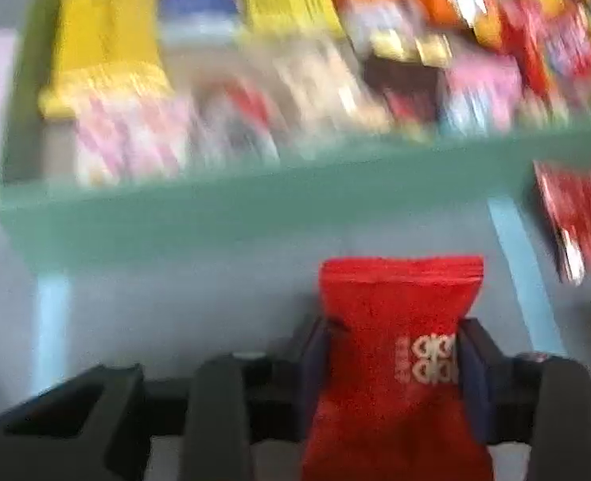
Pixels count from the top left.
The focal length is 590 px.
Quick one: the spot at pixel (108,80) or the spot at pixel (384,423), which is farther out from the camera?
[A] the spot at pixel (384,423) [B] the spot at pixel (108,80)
[B] the spot at pixel (108,80)
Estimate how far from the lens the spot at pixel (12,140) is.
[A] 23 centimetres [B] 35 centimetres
[A] 23 centimetres
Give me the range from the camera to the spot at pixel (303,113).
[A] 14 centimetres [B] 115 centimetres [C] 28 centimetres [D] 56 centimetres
[C] 28 centimetres
